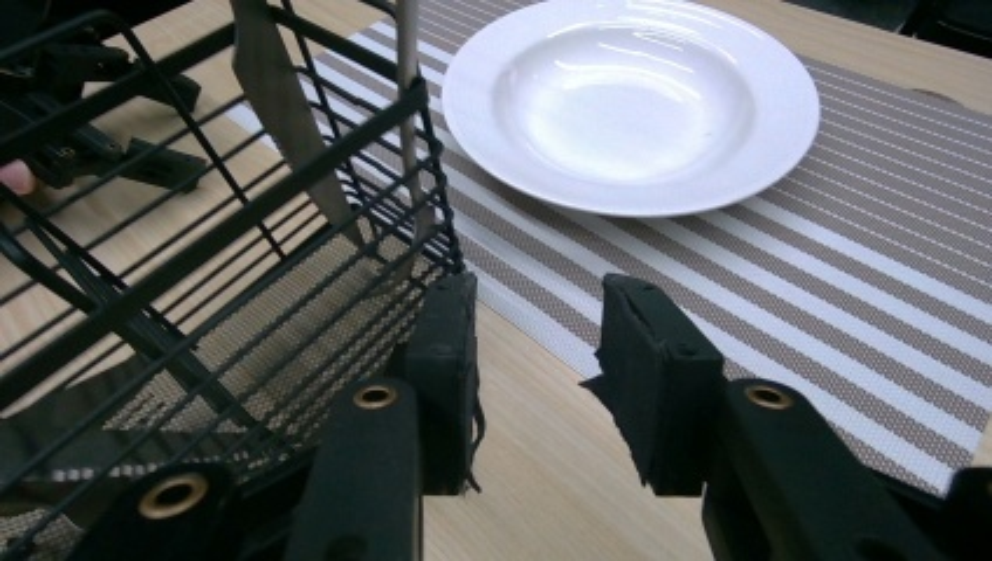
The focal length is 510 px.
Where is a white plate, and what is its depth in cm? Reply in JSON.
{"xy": [630, 99], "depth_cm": 33.0}
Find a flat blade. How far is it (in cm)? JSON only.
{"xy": [281, 106], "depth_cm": 18.6}
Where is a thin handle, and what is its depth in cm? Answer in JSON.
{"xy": [405, 94], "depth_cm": 13.8}
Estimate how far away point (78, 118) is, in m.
0.157
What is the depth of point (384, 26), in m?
0.416
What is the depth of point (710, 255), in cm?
26.2
